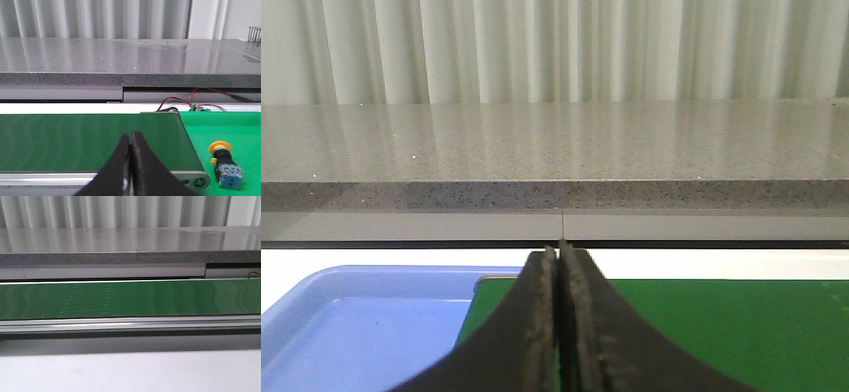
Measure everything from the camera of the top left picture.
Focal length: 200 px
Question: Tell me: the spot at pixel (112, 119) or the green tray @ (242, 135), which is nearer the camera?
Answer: It's the spot at pixel (112, 119).

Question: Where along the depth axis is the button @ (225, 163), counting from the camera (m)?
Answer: Estimated at 0.334 metres.

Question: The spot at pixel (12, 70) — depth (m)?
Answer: The depth is 0.565 metres.

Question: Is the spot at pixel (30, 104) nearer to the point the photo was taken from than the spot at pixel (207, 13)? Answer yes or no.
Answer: Yes.

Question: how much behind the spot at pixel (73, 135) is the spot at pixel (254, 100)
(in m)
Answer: About 0.270 metres.

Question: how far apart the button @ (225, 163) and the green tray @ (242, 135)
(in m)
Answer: About 0.148 metres, straight-line.

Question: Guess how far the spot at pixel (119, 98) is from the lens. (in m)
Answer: Its depth is about 0.603 metres.

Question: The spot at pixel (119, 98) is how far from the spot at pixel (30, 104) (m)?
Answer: The distance is about 0.252 metres.

